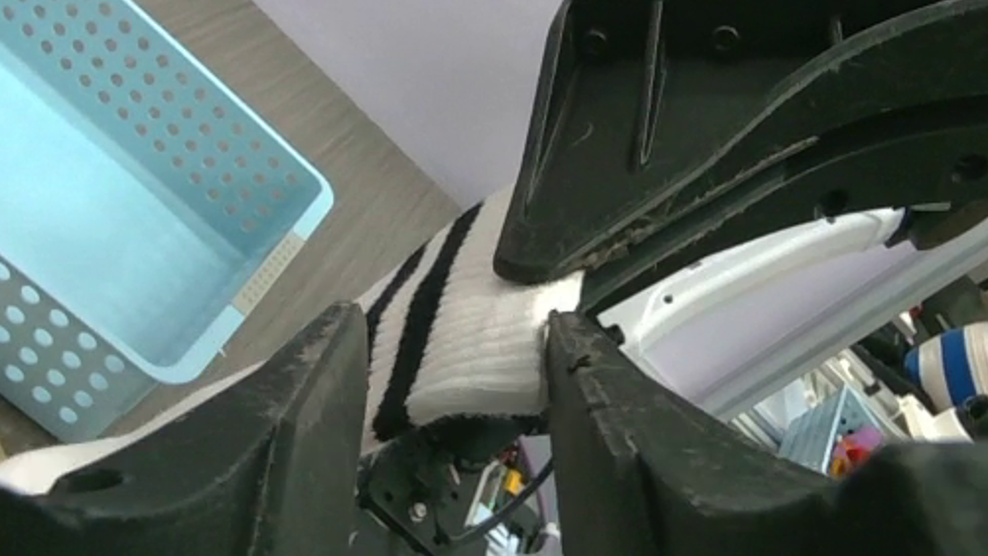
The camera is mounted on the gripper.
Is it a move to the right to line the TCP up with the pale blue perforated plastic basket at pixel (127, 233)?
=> no
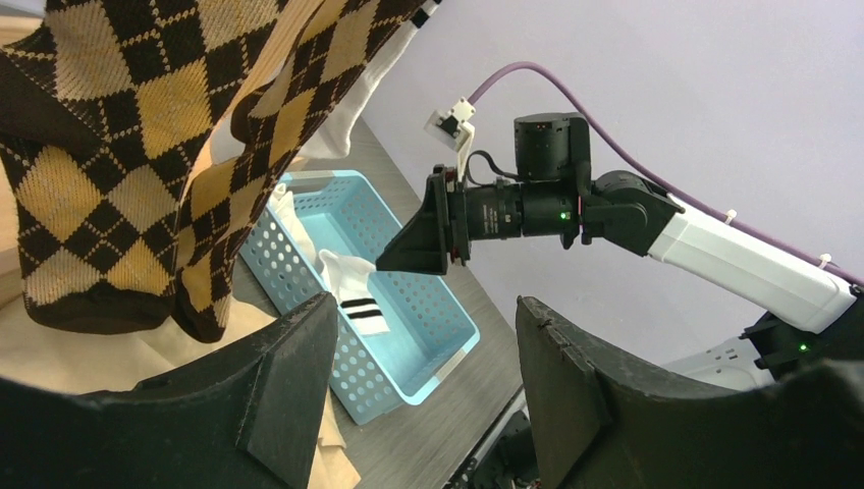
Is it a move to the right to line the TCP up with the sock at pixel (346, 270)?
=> no
